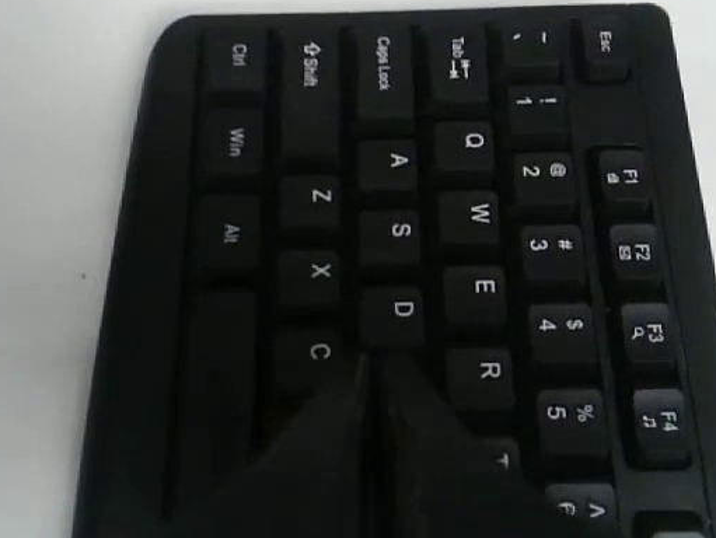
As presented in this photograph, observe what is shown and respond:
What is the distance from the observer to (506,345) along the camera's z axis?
15.8 cm

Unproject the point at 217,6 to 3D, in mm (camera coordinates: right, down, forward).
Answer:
(-42, -79, 207)

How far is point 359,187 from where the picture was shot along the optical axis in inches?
6.60

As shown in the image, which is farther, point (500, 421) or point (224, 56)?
point (224, 56)

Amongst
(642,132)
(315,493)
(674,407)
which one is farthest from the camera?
(642,132)

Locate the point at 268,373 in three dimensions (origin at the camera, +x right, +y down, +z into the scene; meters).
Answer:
(-0.020, 0.023, 0.157)

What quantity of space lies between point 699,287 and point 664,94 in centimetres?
5.2

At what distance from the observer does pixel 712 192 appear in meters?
0.190

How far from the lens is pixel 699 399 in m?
0.155

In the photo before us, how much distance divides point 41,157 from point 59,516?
94 millimetres

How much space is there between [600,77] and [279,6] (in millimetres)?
96

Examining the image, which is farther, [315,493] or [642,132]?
[642,132]

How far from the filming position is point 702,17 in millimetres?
205

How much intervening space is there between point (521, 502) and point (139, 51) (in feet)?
0.582

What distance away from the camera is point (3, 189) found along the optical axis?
0.190 m

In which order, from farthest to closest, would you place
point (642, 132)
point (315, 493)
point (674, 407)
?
point (642, 132)
point (674, 407)
point (315, 493)

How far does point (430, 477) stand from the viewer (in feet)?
0.247

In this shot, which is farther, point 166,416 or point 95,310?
point 95,310

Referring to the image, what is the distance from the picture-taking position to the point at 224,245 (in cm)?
16.5

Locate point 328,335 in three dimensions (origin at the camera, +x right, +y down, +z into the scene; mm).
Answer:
(-7, 15, 157)

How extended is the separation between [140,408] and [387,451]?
0.085m

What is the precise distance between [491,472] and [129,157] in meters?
0.138

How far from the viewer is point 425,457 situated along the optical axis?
0.080 metres
